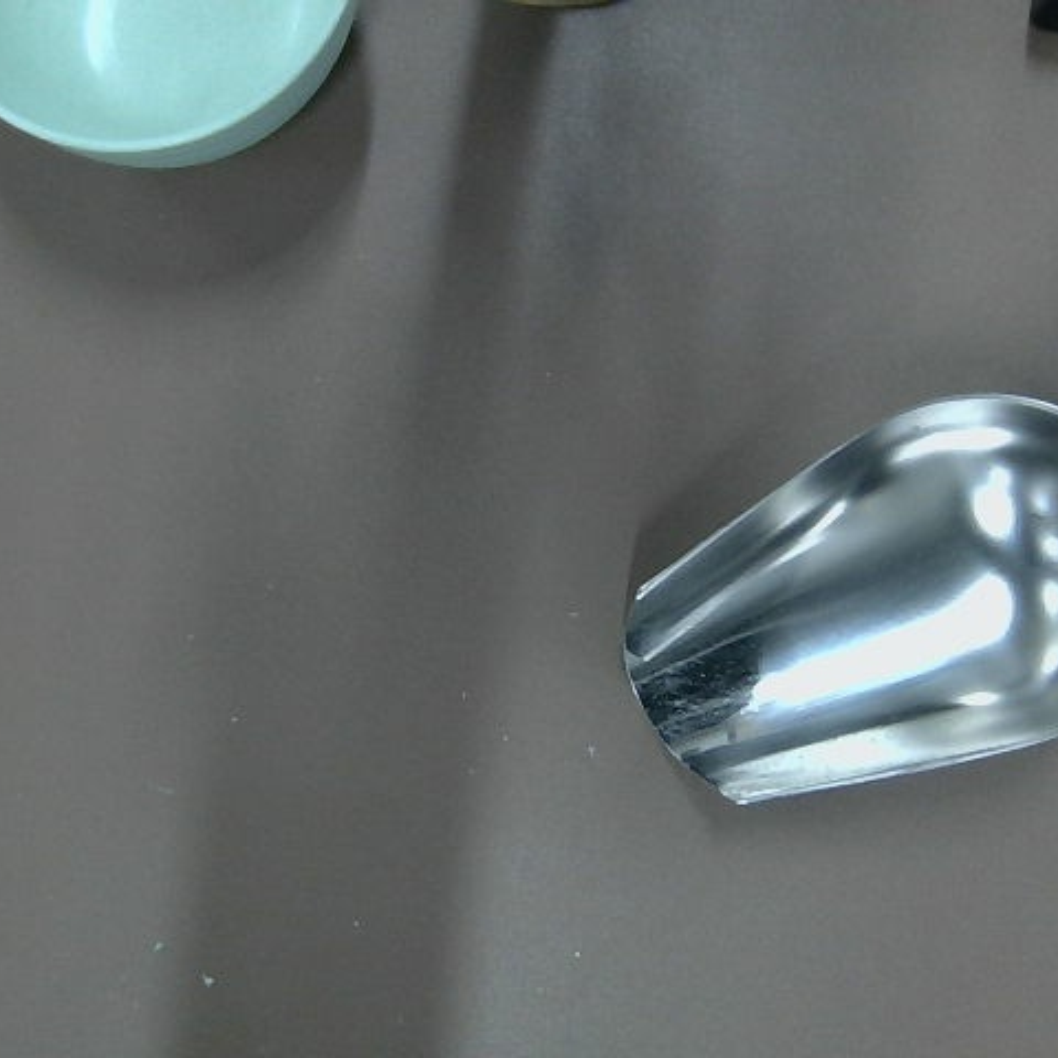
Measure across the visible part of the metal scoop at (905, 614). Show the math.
Real size ~ 9.9 cm
Endpoints: (867, 431), (937, 768)
Size in the image = sqrt((937 - 867)**2 + (768 - 431)**2) = 344 px
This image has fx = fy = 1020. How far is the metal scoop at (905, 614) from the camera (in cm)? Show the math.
Depth = focal length * real size / size in the image = 1020 * 9.9 / 344 = 29.4 cm
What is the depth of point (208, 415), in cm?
33.4
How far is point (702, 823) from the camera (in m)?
0.315
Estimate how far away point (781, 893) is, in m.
0.312
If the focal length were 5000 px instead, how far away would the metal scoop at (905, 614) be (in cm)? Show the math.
Depth = focal length * real size / size in the image = 5000 * 9.9 / 344 = 143.9 cm
